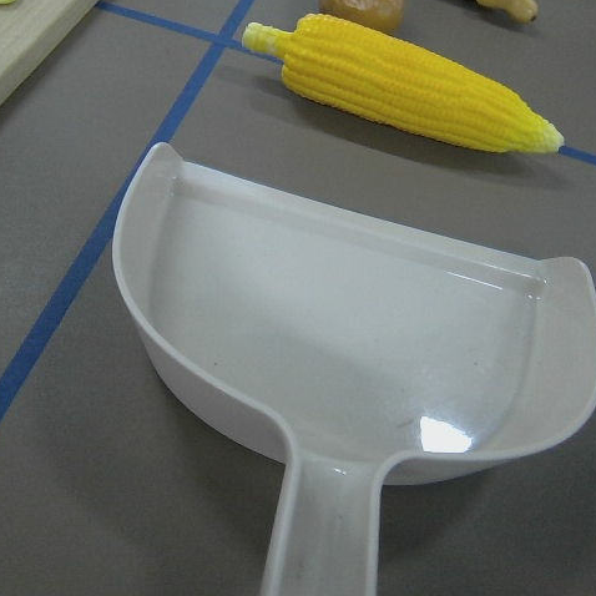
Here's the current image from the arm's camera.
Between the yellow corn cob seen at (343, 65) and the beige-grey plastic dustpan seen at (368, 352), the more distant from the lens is the yellow corn cob.
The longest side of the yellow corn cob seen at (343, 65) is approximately 211 mm.
